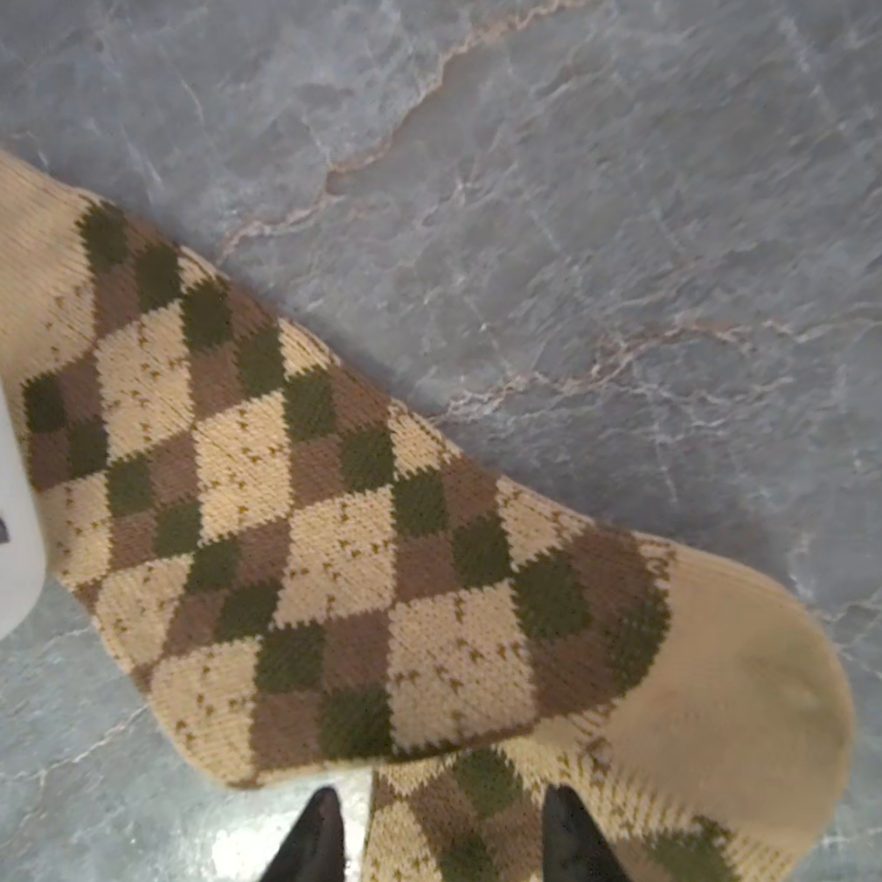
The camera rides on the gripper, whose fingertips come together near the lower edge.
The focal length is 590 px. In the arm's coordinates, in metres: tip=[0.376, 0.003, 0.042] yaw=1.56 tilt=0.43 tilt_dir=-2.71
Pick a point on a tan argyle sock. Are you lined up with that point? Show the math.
Tan argyle sock: at (343, 599)
Where the gripper would land: (464, 749)
Offset right in the picture ≈ -0.026 m
Offset up in the picture ≈ 0.027 m
Picture right, in the arm's axes = (cos(yaw), sin(yaw)) = (cos(1.56), sin(1.56)) = (0.011, 1.000)
Picture up, in the arm's axes = (-sin(yaw), cos(yaw)) = (-1.000, 0.011)
Move = offset right · picture right + offset up · picture up = -0.026 · (0.011, 1.000) + 0.027 · (-1.000, 0.011) = (-0.027, -0.026) m
Goal = tip + move = (0.376, 0.003) + (-0.027, -0.026) = (0.349, -0.023) m
Length of the move = √((-0.027)² + (-0.026)²) = 0.037 m
Lined up (within 0.02 m)? 0.037 ≥ 0.02, so no
